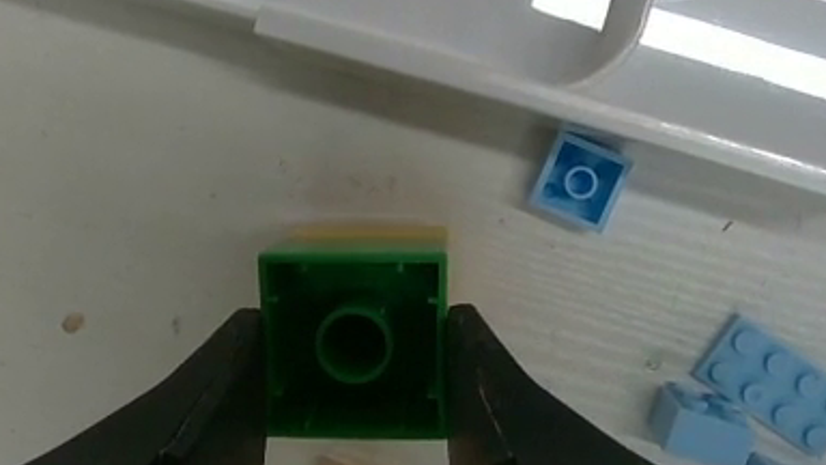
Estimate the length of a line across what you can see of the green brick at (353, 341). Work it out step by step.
Actual size ≈ 3.3 cm
Edges: (353, 240), (353, 435)
Apparent size = 435 - 240 = 195 px
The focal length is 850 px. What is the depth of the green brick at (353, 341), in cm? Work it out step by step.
Distance = focal length · actual size / apparent size = 850 · 3.3 / 195 = 14.4 cm
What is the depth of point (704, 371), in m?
0.178
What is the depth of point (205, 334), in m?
0.189
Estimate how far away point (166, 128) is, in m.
0.186
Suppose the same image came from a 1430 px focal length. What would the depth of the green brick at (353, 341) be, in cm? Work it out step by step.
Distance = focal length · actual size / apparent size = 1430 · 3.3 / 195 = 24.2 cm
